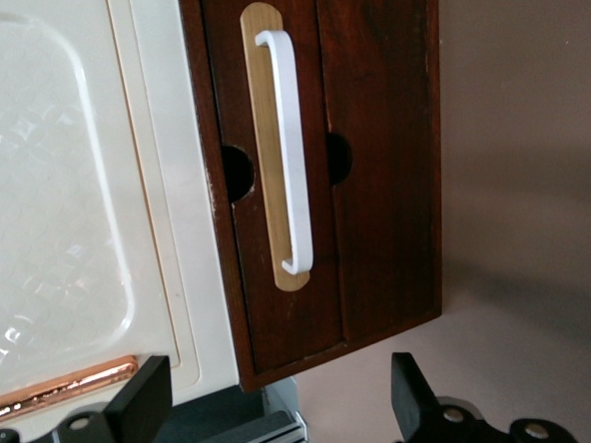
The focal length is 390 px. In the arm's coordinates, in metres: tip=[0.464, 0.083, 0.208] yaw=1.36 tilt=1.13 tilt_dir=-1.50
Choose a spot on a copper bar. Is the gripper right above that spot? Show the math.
Copper bar: pixel (65, 390)
Going straight down, the gripper lands at: (572, 240)
Gap right in the picture ~ -0.114 m
Gap up in the picture ~ -0.090 m
Picture right, in the arm's axes = (cos(yaw), sin(yaw)) = (cos(1.36), sin(1.36)) = (0.209, 0.978)
Picture up, in the arm's axes = (-sin(yaw), cos(yaw)) = (-0.978, 0.209)
Move = gap right * picture right + gap up * picture up = -0.114 * (0.209, 0.978) + (-0.090) * (-0.978, 0.209) = (0.064, -0.130) m
Target = tip + move = (0.464, 0.083) + (0.064, -0.130) = (0.528, -0.047) m
Length of the move = sqrt(0.064**2 + (-0.130)**2) = 0.145 m
Lined up (within 0.02 m)? 0.145 >= 0.02, so no
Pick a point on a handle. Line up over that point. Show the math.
Handle: pixel (291, 152)
Going straight down, the gripper lands at: (572, 240)
Gap right in the picture ~ -0.104 m
Gap up in the picture ~ 0.051 m
Picture right, in the arm's axes = (cos(yaw), sin(yaw)) = (cos(1.36), sin(1.36)) = (0.209, 0.978)
Picture up, in the arm's axes = (-sin(yaw), cos(yaw)) = (-0.978, 0.209)
Move = gap right * picture right + gap up * picture up = -0.104 * (0.209, 0.978) + 0.051 * (-0.978, 0.209) = (-0.072, -0.091) m
Target = tip + move = (0.464, 0.083) + (-0.072, -0.091) = (0.392, -0.008) m
Length of the move = sqrt((-0.072)**2 + (-0.091)**2) = 0.116 m
Already lined up (within 0.02 m)? 0.116 >= 0.02, so no
